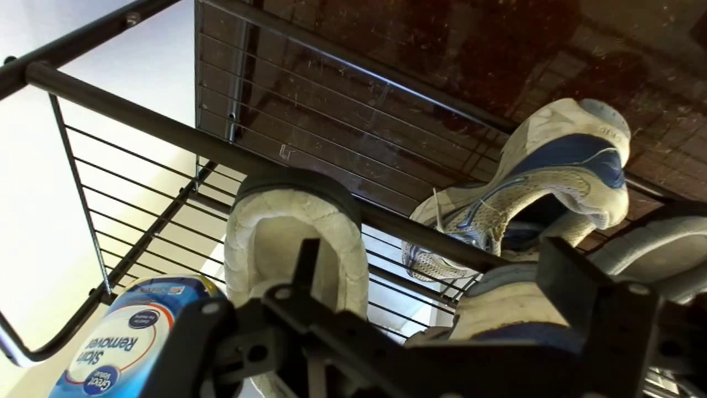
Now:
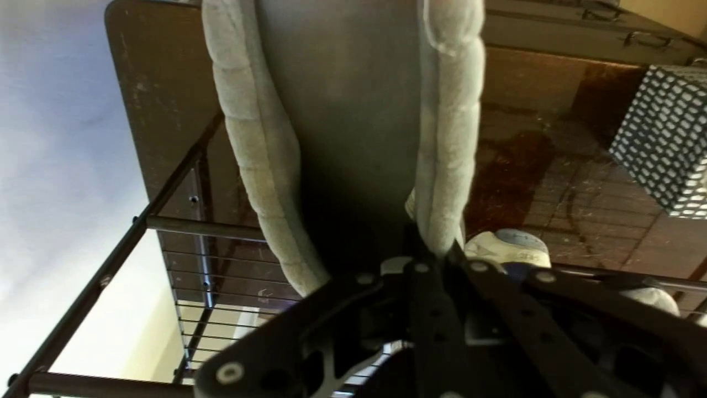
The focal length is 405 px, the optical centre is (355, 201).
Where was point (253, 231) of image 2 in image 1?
[303, 28]
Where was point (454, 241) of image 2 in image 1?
on the gripper
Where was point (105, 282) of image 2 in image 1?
[132, 20]
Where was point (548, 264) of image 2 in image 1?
[627, 152]
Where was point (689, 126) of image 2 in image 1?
out of view
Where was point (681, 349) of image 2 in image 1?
on the gripper
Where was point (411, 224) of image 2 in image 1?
on the gripper
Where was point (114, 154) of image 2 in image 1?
out of view
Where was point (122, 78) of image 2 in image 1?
out of view
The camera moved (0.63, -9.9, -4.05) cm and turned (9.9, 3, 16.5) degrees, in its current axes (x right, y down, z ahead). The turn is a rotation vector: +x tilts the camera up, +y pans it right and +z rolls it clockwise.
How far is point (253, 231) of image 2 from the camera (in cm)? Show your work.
Same point in image 1: (303, 28)
Lens distortion: small
Without the rotation = (303, 28) rotated by (-9.9, -3, -16.5) degrees = (249, 127)
Parallax in y = 127 - 231 = -104 px
Pixels from centre = 127 - 201 = -74 px
Depth = (focal length * move down - pixels from centre * move ahead) / parallax = (405 * (-9.9) - (-74) * (-4.05)) / (-104) = (-4009.5 - 299.7) / (-104) = -4309.2 / (-104) = 41.4 cm
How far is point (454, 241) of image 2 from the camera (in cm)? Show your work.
Same point in image 1: it moves with the camera, so can't triangulate
Depth by eye: about 14.7 cm
